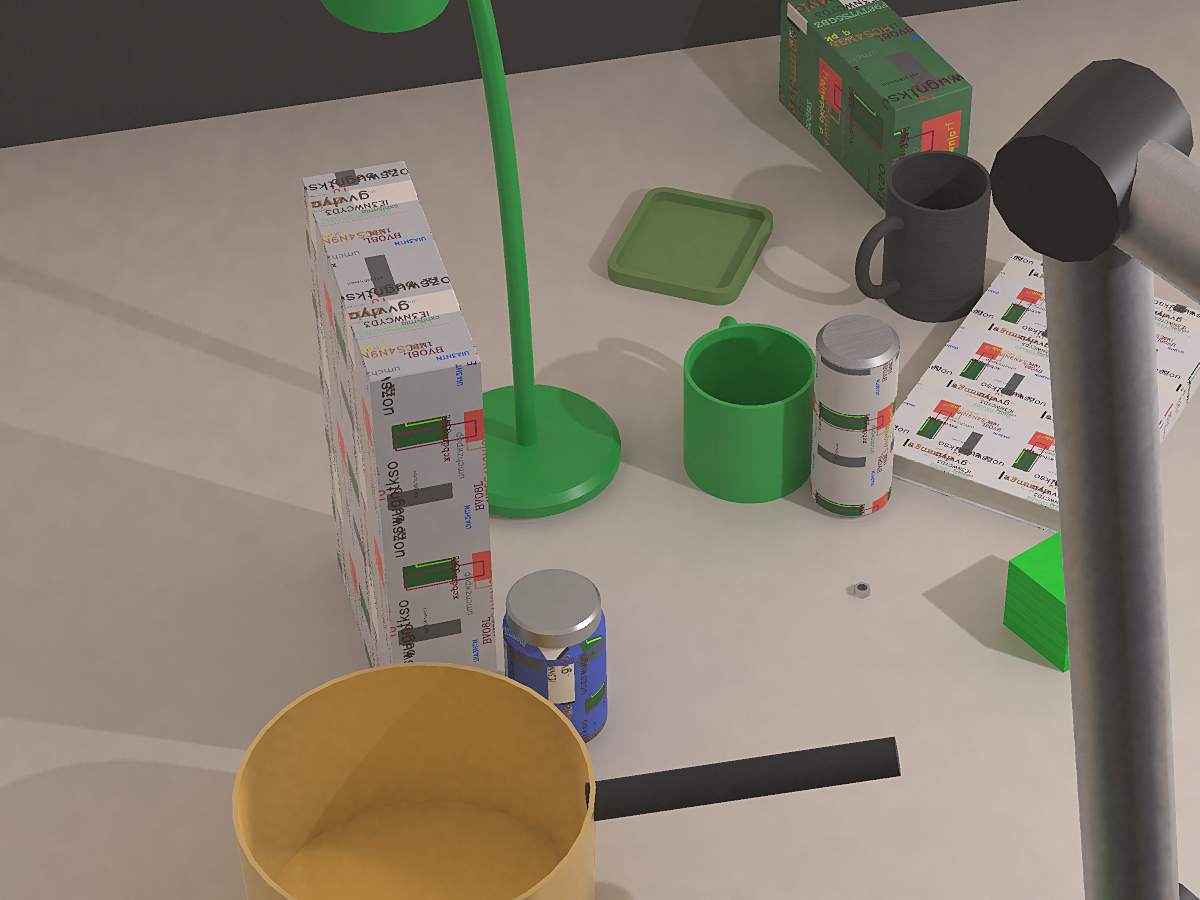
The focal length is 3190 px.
> What's the distance to the box at 869,87 from the camera position? (in feet) Just the number.
7.5
> how far away is the mug at 746,435 from the camera in this shot
(in feet) Just the number.
6.7
> Find the distance between point 543,633 and the camera. (in feet) Just the number.
6.1
